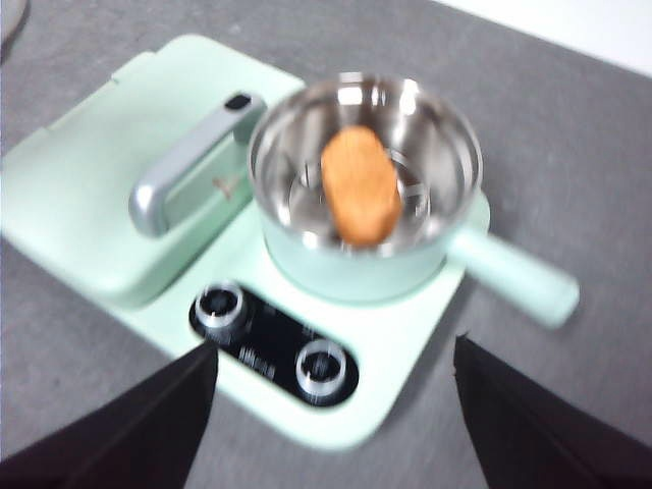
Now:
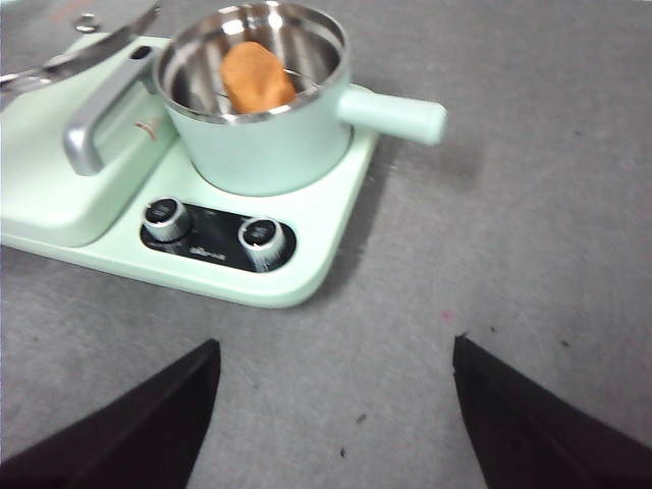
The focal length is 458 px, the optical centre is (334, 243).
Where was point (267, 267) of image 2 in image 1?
[319, 403]
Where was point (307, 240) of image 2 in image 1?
[369, 383]
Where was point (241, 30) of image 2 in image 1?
[359, 102]
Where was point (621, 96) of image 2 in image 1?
out of view
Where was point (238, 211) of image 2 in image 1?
[302, 317]
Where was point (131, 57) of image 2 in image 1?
[226, 105]
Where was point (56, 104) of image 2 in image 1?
[134, 123]
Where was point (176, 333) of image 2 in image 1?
hidden
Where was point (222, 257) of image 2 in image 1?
[272, 372]
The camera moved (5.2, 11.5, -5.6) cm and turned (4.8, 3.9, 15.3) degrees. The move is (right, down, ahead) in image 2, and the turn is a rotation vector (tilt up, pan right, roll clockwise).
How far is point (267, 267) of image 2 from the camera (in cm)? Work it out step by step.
Same point in image 1: (319, 403)
Lens distortion: small
Corrected for the turn = (319, 403) rotated by (-4.8, -3.9, -15.3) degrees = (337, 450)
Disparity in y = 450 - 267 = 183 px
Pixels from centre = 450 - 243 = 207 px
Depth = (focal length * move down - pixels from centre * move ahead) / disparity = (458 * 11.5 - 207 * (-5.6)) / 183 = (5267 - (-1159.2)) / 183 = 6426.2 / 183 = 35.1 cm
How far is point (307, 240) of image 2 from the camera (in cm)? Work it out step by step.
Same point in image 1: (369, 383)
Lens distortion: small
Corrected for the turn = (369, 383) rotated by (-4.8, -3.9, -15.3) degrees = (380, 414)
Disparity in y = 414 - 240 = 174 px
Pixels from centre = 414 - 243 = 171 px
Depth = (focal length * move down - pixels from centre * move ahead) / disparity = (458 * 11.5 - 171 * (-5.6)) / 174 = (5267 - (-957.6)) / 174 = 6224.6 / 174 = 35.8 cm
